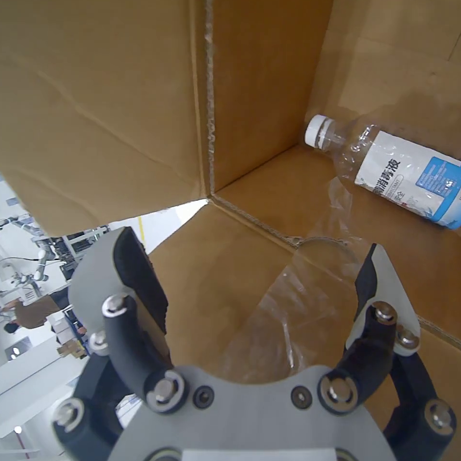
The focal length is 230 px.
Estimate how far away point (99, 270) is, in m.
0.087
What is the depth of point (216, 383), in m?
0.062
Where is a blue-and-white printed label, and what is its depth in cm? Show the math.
Location: (436, 185)
Endpoints: (413, 211), (437, 152)
Apparent size = sqrt((437 - 413)^2 + (211 - 152)^2) = 64 px
Real size ≈ 5.1 cm
Distance from the camera = focal length * real size / apparent size = 230 * 5.1 / 64 = 18.3 cm
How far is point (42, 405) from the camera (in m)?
4.582
